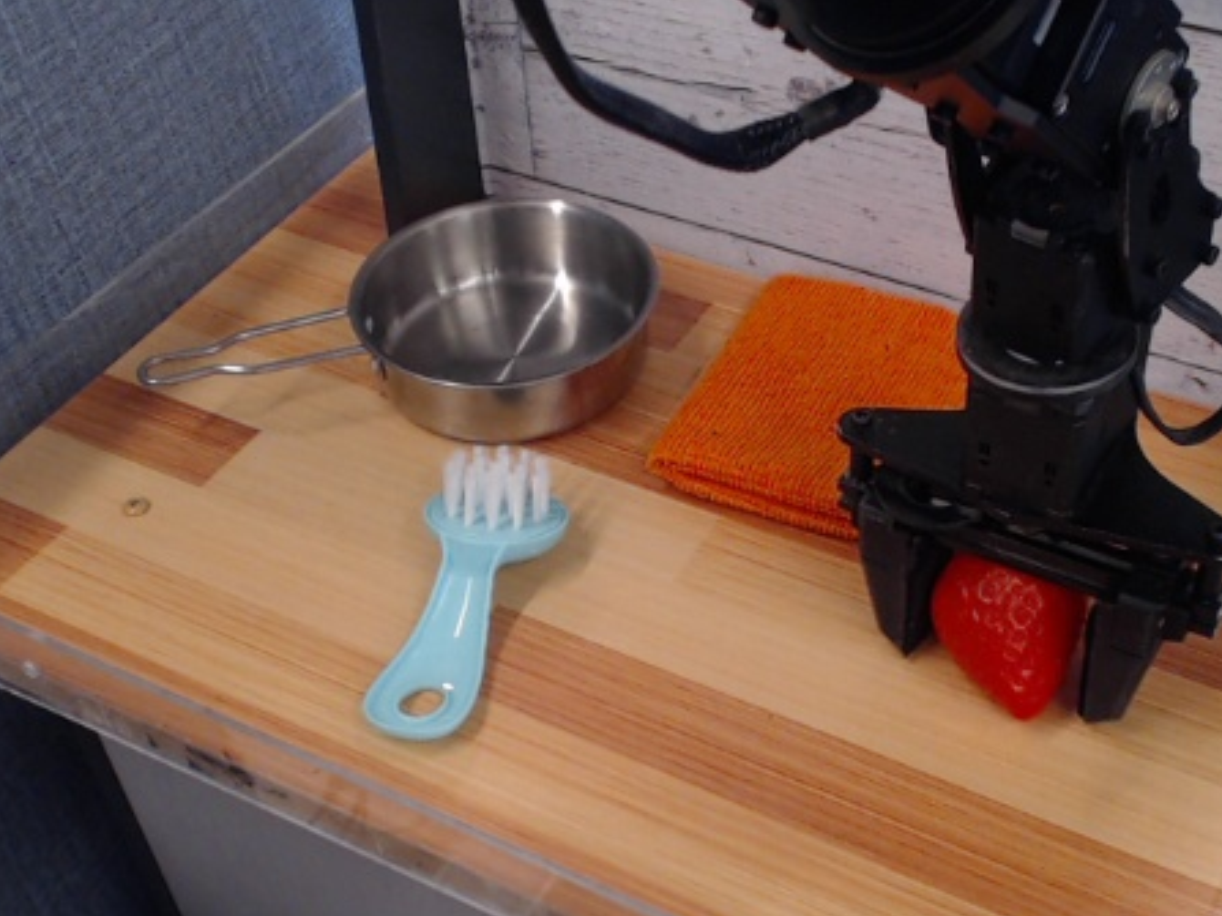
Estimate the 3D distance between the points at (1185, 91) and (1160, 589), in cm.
12.5
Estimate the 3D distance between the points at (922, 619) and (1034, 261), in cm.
13.2
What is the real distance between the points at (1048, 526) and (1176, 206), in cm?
8.5
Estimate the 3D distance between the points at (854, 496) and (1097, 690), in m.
0.079
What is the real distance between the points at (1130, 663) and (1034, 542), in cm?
3.7
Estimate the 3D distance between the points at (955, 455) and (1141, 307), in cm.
7.5
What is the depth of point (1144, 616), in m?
0.393
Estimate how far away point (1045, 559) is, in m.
0.411
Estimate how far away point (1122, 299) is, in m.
0.352
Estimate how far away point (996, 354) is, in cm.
36.8
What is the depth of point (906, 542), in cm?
42.0
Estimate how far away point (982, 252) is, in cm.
35.4
